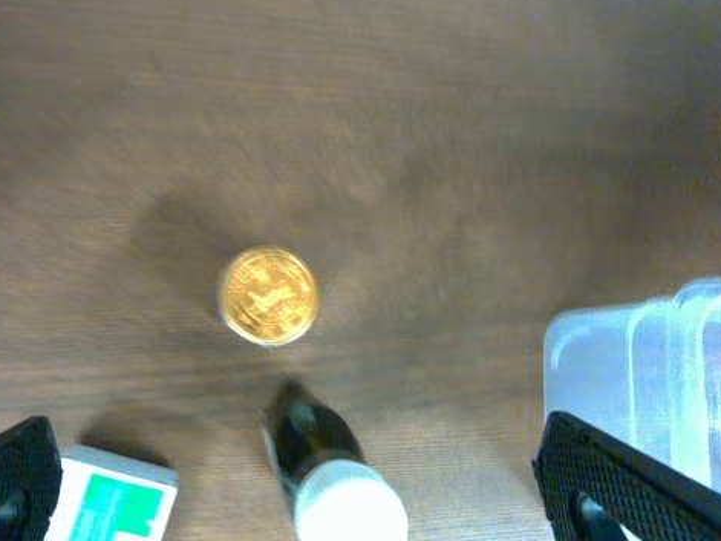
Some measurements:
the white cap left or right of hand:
right
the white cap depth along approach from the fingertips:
26 mm
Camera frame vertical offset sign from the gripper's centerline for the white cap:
down
